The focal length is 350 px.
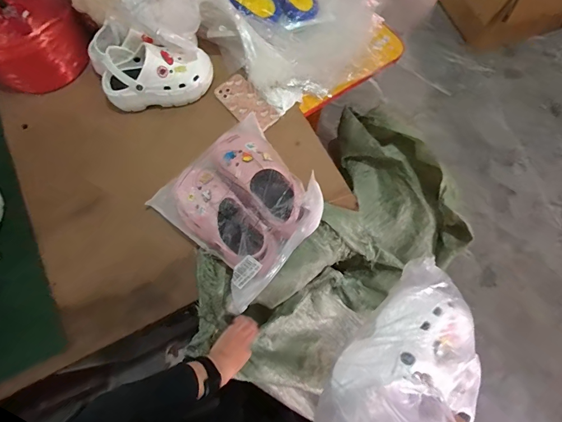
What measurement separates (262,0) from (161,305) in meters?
0.721

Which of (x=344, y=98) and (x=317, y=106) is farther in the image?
(x=344, y=98)

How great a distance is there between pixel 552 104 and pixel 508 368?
108.0 cm

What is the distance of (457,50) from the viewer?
5.363 feet

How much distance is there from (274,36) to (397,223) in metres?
0.554

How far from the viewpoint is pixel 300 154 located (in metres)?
0.801

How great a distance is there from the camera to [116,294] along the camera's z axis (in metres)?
0.672

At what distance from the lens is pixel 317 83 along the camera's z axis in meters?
0.817

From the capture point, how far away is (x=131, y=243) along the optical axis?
712mm

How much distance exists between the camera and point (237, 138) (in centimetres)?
69.5

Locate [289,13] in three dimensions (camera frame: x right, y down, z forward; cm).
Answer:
(1.8, -46.7, 82.2)

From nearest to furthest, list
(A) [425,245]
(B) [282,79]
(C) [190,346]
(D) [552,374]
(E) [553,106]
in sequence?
(C) [190,346] → (B) [282,79] → (A) [425,245] → (D) [552,374] → (E) [553,106]

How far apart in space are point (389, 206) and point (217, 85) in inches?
20.92

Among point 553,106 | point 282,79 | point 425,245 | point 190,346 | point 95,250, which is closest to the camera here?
point 190,346

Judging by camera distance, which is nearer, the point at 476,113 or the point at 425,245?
the point at 425,245

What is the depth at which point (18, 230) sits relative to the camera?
2.251 feet

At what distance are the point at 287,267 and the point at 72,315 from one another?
1.437 ft

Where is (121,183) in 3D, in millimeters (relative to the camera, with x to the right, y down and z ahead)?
(-354, -61, 742)

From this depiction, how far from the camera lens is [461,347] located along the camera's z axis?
48.7cm

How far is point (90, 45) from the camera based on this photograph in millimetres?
778

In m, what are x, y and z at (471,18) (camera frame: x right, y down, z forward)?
(0.821, -0.836, 1.575)

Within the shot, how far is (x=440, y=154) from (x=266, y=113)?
3.438ft
